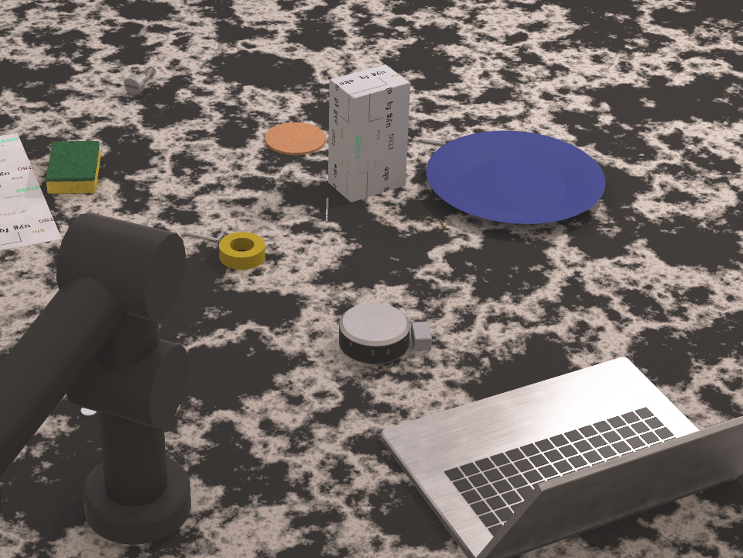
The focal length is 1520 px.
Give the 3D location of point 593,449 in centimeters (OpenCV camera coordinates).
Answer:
(24.5, 18.7, 167.7)

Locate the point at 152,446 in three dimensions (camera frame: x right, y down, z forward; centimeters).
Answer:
(-21.8, 16.7, 151.8)

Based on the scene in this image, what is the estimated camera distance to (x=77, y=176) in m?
2.087

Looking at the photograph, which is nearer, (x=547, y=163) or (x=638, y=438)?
(x=638, y=438)

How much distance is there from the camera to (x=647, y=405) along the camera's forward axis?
174.1cm

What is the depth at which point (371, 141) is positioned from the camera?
6.767ft

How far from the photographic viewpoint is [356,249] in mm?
2007

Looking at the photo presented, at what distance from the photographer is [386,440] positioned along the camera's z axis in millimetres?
1680

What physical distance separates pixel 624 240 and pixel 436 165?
293mm

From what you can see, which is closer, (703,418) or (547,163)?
(703,418)

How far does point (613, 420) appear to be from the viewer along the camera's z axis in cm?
171.6

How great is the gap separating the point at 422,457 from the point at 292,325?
11.58 inches

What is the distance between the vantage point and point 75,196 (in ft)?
6.869

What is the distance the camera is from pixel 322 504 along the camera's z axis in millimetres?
1610

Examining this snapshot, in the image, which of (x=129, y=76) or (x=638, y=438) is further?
(x=129, y=76)

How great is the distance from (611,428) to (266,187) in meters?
0.660

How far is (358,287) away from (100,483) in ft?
1.607
